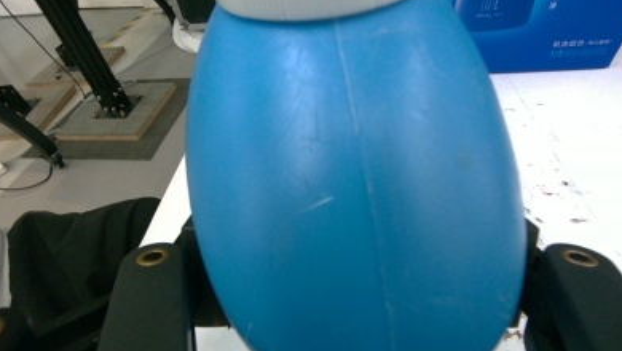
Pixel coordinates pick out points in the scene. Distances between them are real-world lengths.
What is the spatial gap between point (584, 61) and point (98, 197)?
136.1cm

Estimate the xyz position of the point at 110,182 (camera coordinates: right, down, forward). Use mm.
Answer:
(-731, 26, 1260)

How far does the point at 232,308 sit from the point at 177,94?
67.78 inches

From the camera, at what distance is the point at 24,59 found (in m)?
2.057

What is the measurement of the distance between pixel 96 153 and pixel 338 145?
62.49 inches

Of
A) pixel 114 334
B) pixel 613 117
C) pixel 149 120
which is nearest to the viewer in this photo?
pixel 114 334

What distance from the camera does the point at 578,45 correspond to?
1.014 ft

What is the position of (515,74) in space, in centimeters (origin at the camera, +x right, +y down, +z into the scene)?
(19.9, -9.8, 33.4)

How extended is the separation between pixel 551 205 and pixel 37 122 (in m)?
1.915

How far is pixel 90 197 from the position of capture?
1.221 metres

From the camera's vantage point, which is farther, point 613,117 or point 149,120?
point 149,120

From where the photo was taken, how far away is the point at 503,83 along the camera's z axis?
1.067ft

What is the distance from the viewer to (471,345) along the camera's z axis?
0.061m

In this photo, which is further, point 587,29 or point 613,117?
point 587,29

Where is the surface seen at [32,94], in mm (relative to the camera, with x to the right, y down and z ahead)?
(-1390, -403, 1714)

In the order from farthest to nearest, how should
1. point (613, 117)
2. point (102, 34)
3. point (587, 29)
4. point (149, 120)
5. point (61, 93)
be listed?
1. point (102, 34)
2. point (61, 93)
3. point (149, 120)
4. point (587, 29)
5. point (613, 117)

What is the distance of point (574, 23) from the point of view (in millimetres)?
296

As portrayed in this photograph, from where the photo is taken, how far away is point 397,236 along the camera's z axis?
0.055m

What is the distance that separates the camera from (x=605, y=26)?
0.296m

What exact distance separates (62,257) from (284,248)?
37.2cm

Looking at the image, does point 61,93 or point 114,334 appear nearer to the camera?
point 114,334

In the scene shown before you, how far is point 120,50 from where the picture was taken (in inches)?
78.89

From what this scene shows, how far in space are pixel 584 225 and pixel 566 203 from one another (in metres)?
0.018
